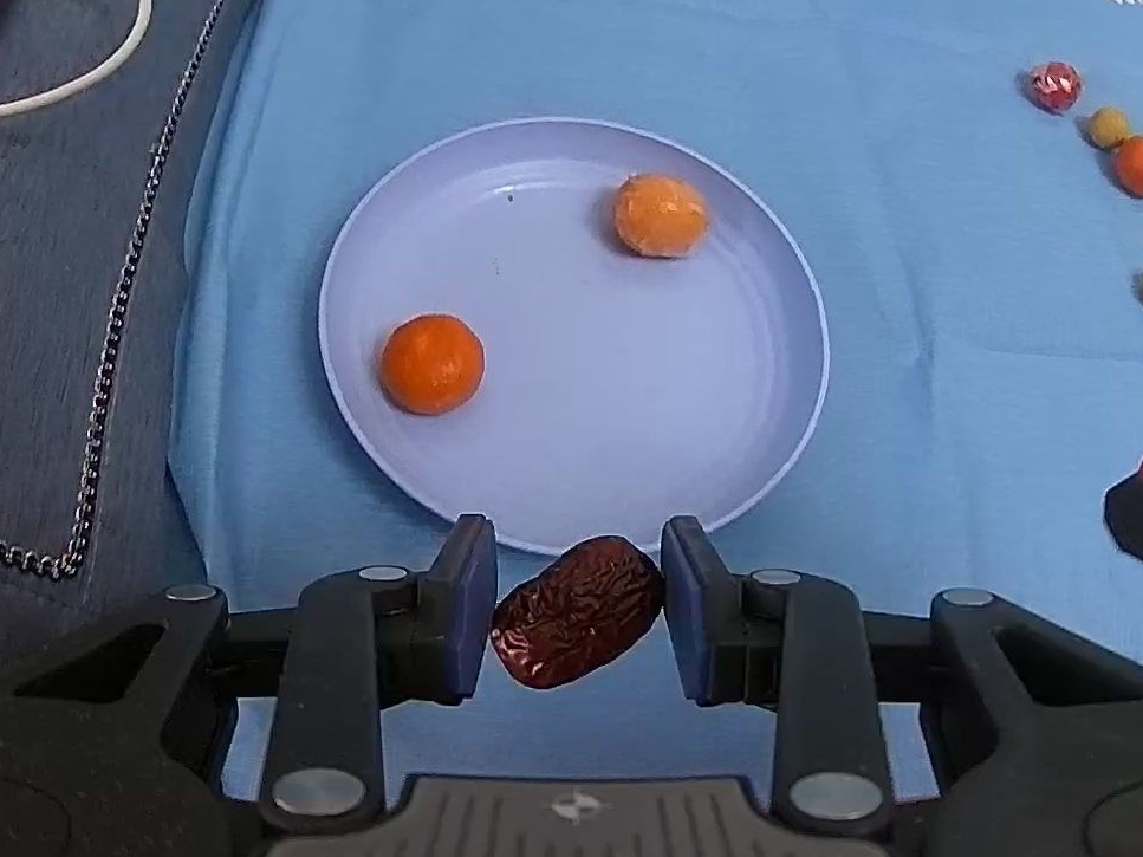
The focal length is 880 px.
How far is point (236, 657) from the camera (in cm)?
9.3
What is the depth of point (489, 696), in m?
0.280
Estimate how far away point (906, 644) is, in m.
0.097
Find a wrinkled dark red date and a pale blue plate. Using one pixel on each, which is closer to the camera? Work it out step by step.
Wrinkled dark red date: at (572, 618), depth ≈ 13.5 cm
Pale blue plate: at (644, 389), depth ≈ 34.6 cm
Compare the depths: 13.5 < 34.6
Closer to the camera: wrinkled dark red date
